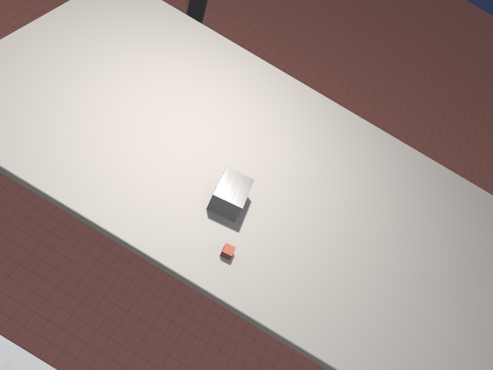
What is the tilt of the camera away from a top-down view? 37°
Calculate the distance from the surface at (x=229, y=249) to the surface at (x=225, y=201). 10.7 centimetres
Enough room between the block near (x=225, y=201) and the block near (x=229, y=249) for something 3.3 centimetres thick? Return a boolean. true
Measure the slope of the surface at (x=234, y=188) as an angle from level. 0°
